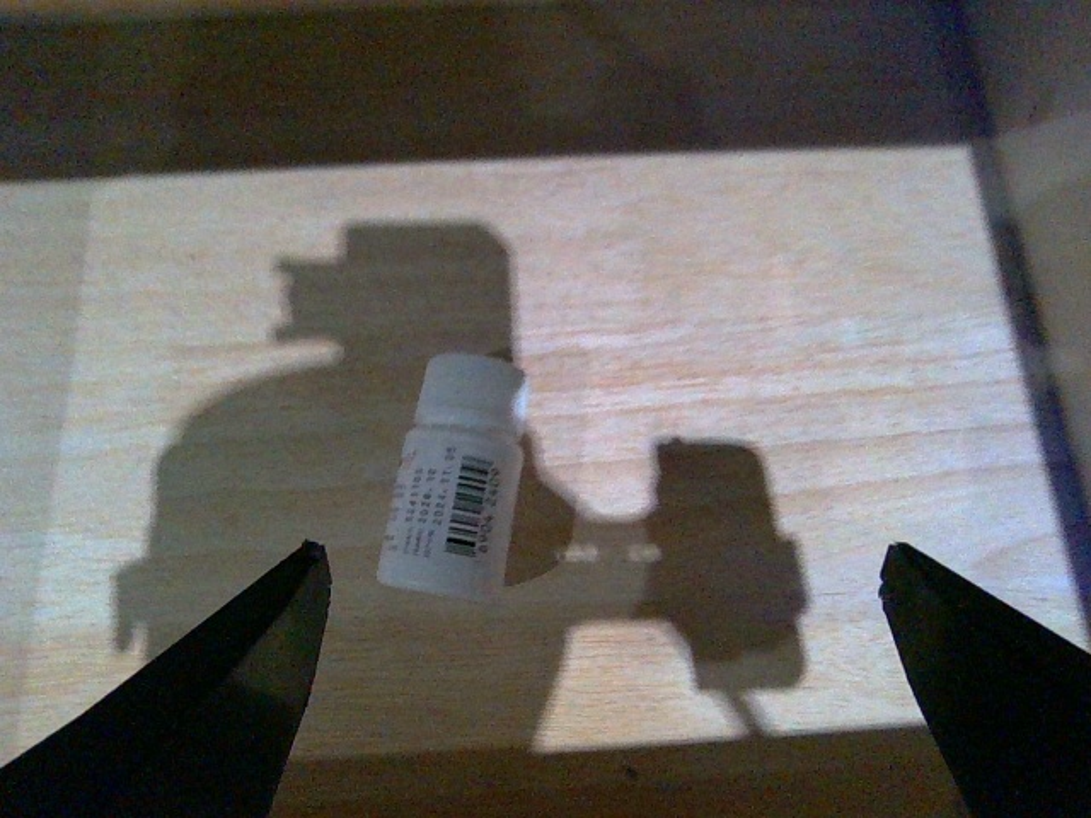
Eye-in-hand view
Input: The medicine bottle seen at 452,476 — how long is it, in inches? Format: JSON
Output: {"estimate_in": 2.2}
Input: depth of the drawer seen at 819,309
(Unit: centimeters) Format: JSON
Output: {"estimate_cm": 19.8}
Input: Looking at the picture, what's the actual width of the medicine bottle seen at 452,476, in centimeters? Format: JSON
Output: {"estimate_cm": 2.8}
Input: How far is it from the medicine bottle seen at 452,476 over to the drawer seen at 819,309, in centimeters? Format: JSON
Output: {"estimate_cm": 11.9}
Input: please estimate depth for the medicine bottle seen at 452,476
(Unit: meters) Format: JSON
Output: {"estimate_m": 0.153}
